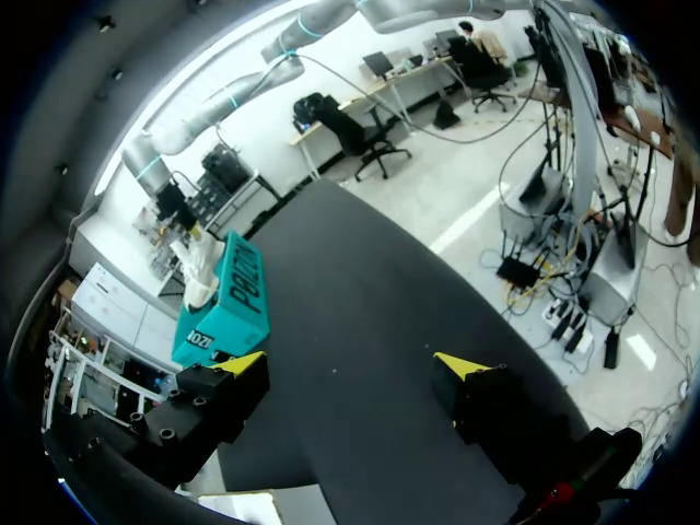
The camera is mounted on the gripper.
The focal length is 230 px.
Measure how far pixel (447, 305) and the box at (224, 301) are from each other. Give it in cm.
45.3cm

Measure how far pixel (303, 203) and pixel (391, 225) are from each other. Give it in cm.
49.9cm

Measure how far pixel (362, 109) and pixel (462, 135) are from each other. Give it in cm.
150.0cm

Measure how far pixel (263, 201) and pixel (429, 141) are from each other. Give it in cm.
234.5cm

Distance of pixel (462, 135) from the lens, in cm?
198.7cm

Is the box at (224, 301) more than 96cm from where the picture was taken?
No

